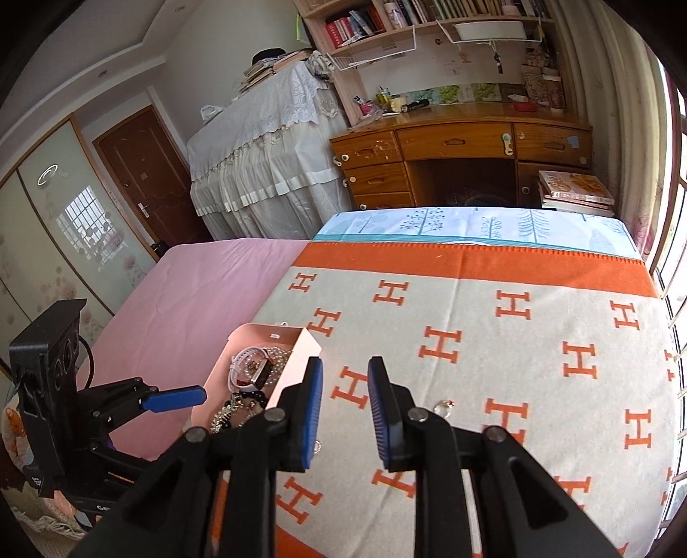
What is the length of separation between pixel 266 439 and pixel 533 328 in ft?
0.99

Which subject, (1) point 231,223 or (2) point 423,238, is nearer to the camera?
(2) point 423,238

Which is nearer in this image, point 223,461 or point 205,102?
point 223,461

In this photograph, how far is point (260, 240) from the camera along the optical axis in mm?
1001

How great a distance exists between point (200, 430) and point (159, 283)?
5.120 ft

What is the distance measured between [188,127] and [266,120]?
5.895ft

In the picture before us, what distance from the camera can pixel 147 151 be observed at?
82.18 inches

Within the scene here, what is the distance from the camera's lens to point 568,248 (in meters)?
0.29

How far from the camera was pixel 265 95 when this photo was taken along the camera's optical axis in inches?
45.06

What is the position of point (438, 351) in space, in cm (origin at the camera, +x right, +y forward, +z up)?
(10.7, 28.2, -6.3)

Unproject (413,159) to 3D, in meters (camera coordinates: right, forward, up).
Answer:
(0.300, 1.009, 0.593)

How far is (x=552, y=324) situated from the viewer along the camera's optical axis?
23.6cm

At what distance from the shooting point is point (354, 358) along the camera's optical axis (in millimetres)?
318

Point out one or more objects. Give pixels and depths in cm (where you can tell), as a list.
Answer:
- white lace cover (266, 150)
- pink sheet (193, 292): 94.1 cm
- orange-and-cream blanket (472, 343): 27.0 cm
- wooden desk (462, 168): 109.7 cm
- brown door (142, 184): 217.1 cm

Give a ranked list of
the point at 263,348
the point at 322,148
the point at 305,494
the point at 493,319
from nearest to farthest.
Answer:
the point at 305,494, the point at 493,319, the point at 263,348, the point at 322,148

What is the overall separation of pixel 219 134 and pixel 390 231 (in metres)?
1.76

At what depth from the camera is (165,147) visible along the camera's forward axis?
2267mm

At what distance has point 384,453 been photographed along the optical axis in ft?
0.22
